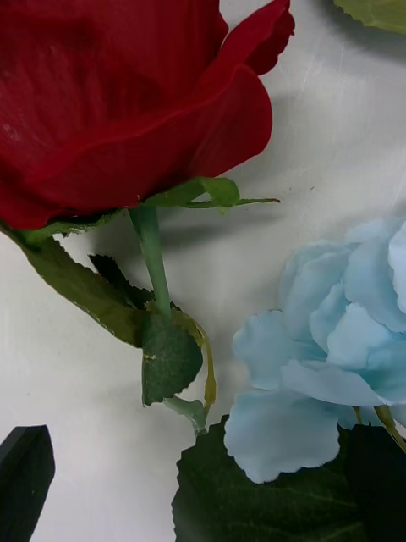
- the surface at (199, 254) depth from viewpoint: 131 mm.
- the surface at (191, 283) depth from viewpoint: 134 mm.
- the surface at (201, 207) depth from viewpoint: 118 mm.
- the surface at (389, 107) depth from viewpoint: 118 mm.
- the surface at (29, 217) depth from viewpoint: 79 mm.
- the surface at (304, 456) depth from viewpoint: 93 mm.
